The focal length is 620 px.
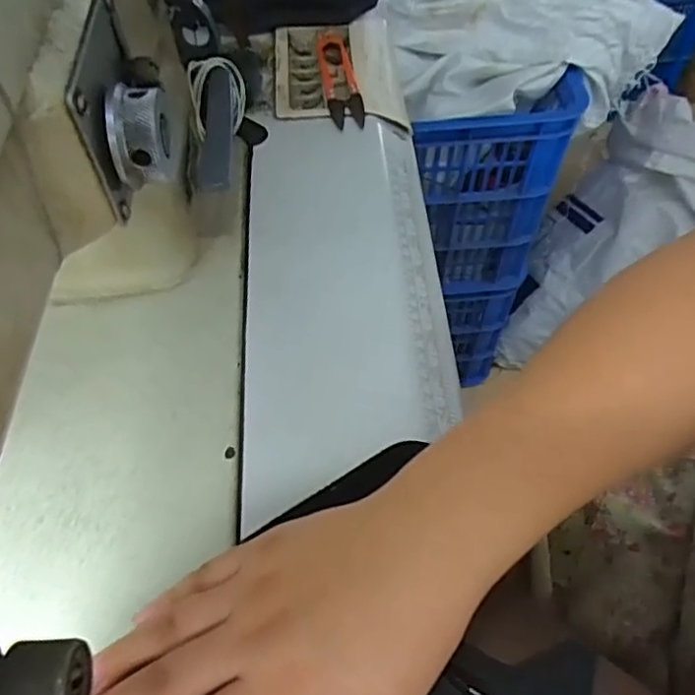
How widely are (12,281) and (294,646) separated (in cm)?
16.0

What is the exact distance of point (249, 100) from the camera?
1.519 ft

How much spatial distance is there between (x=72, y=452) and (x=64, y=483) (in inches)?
0.66

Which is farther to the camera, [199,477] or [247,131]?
[247,131]

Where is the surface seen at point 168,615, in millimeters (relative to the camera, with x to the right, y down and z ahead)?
(-72, 109, 253)

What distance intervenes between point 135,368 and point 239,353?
6.0 cm

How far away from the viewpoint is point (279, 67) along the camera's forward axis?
48.8cm

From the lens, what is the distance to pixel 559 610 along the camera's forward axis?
1.317 feet

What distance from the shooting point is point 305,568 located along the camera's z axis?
0.801 feet

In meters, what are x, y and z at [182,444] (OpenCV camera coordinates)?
(-0.085, 0.050, 0.322)

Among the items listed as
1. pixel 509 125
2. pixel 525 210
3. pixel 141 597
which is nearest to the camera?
pixel 141 597

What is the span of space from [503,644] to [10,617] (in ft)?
0.70

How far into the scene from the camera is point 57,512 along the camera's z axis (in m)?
0.30

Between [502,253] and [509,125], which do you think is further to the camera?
[502,253]

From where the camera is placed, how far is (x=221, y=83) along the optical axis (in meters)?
0.43

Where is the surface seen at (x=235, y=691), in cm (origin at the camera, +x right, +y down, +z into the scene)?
(-4.1, 12.5, 22.7)

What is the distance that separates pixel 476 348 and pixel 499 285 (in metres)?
0.18

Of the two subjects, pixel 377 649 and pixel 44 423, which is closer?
pixel 377 649

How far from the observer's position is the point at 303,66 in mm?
514

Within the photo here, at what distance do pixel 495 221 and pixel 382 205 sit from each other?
425 mm

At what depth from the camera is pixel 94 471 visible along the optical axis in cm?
31.4

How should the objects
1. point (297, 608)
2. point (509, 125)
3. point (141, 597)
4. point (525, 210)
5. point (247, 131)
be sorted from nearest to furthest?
point (297, 608)
point (141, 597)
point (247, 131)
point (509, 125)
point (525, 210)

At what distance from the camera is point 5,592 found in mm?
281
